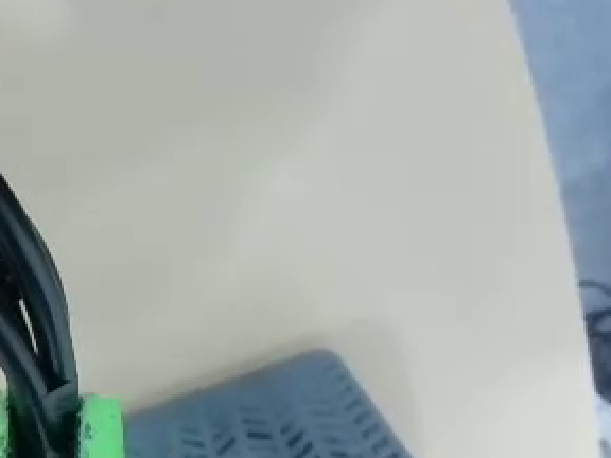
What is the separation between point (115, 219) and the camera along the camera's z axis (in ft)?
1.215

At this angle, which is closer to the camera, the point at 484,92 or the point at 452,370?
the point at 484,92

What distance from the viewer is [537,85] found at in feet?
4.554

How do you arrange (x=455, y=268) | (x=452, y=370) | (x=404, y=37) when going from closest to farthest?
(x=404, y=37), (x=455, y=268), (x=452, y=370)

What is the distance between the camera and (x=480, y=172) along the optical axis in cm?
41.5

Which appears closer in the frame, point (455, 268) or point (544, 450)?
point (455, 268)

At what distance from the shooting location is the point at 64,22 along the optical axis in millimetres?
329

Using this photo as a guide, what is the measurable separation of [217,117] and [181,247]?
0.225 feet

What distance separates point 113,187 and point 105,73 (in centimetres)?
5.6

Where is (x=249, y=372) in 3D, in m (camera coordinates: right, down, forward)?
(-0.030, 0.079, 0.423)

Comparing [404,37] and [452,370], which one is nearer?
[404,37]

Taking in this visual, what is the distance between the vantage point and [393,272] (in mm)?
424

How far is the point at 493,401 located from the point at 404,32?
0.795 ft

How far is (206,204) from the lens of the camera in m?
0.380

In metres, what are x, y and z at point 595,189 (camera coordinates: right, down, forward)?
(0.594, -0.080, 1.508)

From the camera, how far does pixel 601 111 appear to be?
144.5 centimetres

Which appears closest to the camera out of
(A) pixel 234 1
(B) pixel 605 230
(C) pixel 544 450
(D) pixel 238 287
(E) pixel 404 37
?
(A) pixel 234 1

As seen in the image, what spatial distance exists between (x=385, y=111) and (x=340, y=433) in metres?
0.159

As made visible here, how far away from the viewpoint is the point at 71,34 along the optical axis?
0.332 metres

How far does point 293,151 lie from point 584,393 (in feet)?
0.907

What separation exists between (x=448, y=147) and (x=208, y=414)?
18.8cm

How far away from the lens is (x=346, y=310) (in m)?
0.425

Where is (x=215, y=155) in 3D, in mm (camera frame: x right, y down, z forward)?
(-43, -36, 372)
